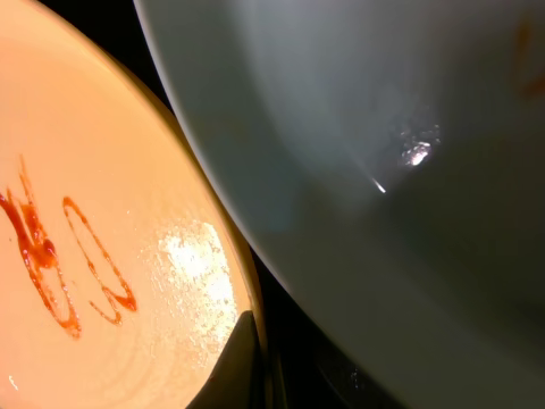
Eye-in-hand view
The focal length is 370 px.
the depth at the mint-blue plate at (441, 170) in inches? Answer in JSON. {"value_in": 2.8}
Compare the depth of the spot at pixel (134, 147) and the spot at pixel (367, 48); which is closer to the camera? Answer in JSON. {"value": "spot at pixel (367, 48)"}
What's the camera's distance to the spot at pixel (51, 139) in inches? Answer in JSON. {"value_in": 4.1}
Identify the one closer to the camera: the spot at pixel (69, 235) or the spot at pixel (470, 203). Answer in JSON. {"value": "spot at pixel (470, 203)"}
